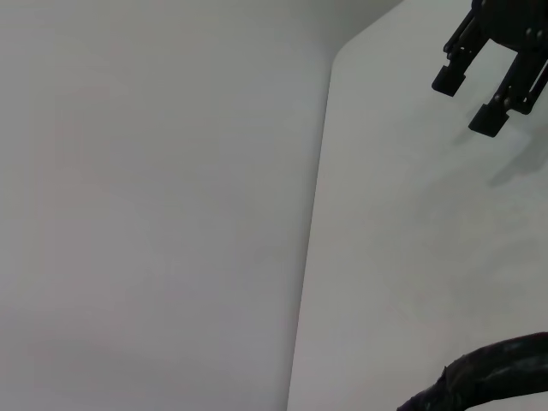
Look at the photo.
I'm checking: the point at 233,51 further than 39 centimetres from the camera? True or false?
True

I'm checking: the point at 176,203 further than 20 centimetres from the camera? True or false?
True

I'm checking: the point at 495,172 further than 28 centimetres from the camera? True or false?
True

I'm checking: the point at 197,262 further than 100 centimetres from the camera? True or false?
False

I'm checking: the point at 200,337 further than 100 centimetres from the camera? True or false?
False

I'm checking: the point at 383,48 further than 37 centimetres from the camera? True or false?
True

